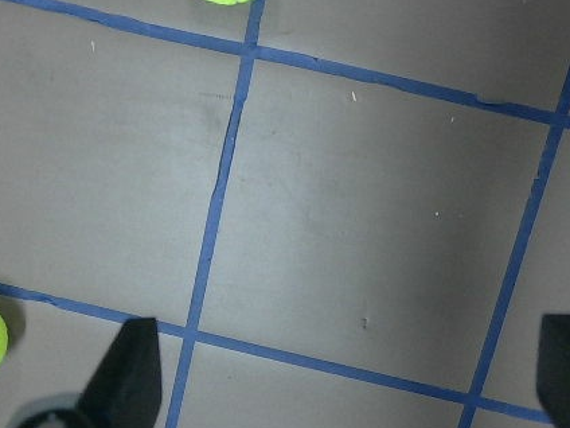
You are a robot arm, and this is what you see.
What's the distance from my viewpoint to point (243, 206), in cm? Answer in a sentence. Its depth is about 49.7 cm.
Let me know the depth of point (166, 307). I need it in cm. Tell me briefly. Roughly 52.4 cm.
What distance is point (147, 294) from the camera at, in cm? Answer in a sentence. Its depth is about 52.2 cm.
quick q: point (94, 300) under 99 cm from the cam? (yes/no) Yes.
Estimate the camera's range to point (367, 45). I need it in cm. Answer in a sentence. Its depth is about 45.8 cm.
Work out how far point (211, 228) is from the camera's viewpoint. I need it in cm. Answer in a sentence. It's roughly 50.3 cm from the lens.
